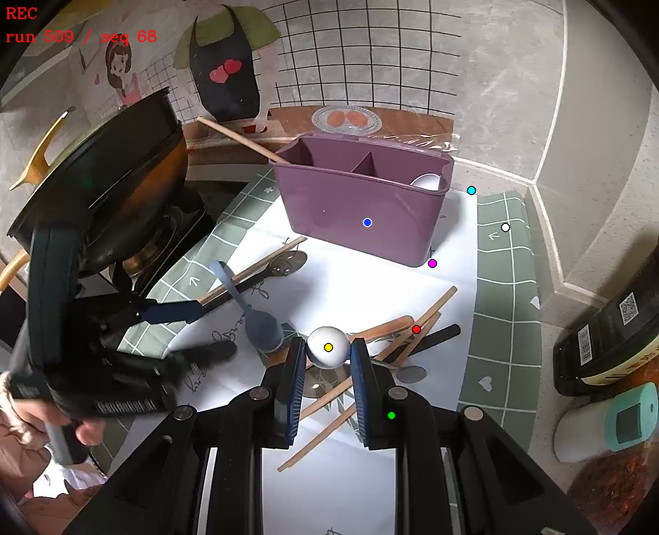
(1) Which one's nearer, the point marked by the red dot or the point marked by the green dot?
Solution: the point marked by the green dot
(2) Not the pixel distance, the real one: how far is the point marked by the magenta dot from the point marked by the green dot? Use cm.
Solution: 23.8 centimeters
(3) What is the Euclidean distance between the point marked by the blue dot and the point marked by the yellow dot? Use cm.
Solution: 17.2 centimeters
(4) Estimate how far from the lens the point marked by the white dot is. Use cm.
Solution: 27.3 centimeters
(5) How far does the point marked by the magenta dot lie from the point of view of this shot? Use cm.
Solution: 27.8 centimeters
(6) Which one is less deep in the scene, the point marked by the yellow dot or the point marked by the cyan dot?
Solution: the point marked by the yellow dot
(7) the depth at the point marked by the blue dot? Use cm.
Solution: 25.5 centimeters
